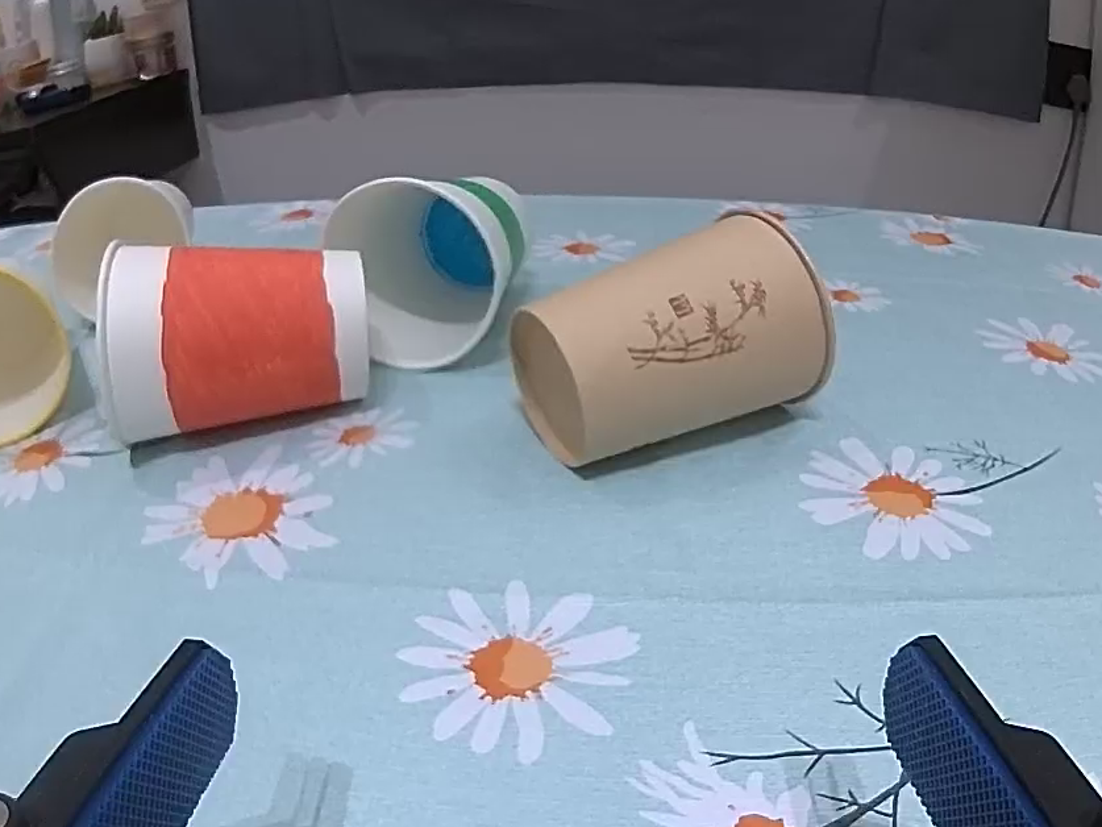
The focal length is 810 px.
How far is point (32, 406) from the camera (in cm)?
28.1
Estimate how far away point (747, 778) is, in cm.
15.4
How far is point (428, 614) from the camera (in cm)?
20.0
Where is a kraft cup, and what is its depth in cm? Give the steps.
Position in the image: (716, 324)
Edges: (646, 253), (699, 427)
Size in pixels = sqrt((699 - 646)^2 + (427 - 253)^2) = 182 px
Actual size ≈ 5.6 cm
Depth = focal length * actual size / size in pixels = 810 * 5.6 / 182 = 24.9 cm
